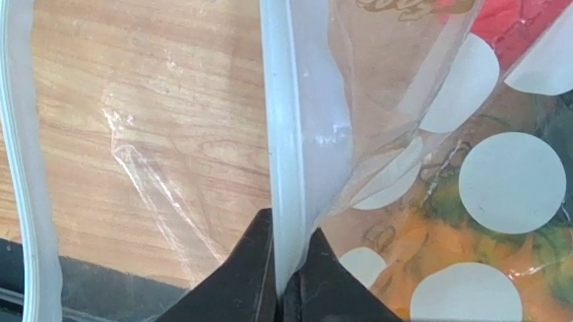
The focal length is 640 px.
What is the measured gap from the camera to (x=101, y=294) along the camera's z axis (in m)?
0.335

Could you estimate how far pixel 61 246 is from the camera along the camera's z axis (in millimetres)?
334

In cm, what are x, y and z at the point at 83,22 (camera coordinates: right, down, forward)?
(-10.0, -6.8, 31.0)

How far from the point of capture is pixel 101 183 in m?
0.323

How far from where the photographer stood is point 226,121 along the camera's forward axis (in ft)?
0.994

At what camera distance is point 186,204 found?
31.5 cm

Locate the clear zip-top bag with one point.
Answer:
(163, 96)

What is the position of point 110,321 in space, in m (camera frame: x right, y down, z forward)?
(-0.093, 0.085, 0.338)

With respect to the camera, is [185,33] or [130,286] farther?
[130,286]

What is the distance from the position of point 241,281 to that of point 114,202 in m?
0.237

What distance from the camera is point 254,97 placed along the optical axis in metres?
0.298

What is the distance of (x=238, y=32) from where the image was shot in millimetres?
295

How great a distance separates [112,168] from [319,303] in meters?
0.248

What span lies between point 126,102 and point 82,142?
3.3 cm

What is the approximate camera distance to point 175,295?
1.069ft

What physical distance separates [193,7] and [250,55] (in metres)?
0.035

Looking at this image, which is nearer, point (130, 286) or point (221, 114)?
point (221, 114)
